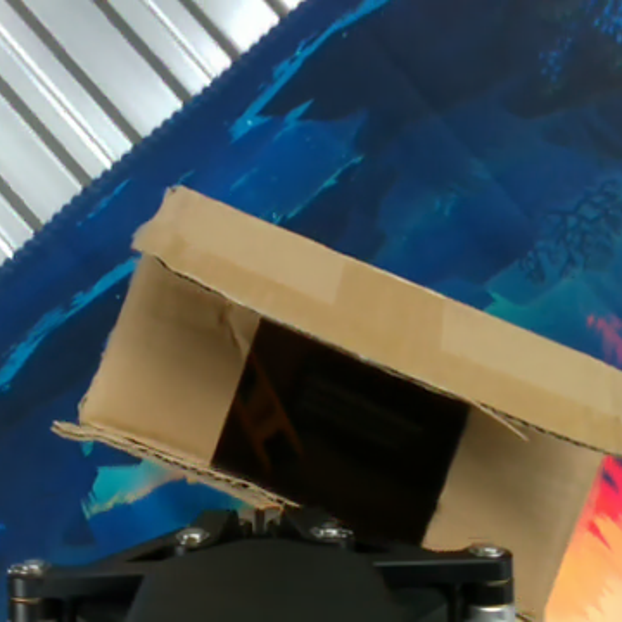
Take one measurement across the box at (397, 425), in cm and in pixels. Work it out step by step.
Actual size ≈ 20.7 cm
Edge pixels: (121, 311), (584, 503)
Size in pixels = sqrt((584 - 121)^2 + (503 - 311)^2) = 501 px
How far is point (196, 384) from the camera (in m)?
0.33
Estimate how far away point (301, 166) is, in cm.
47.4
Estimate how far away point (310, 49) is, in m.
0.48
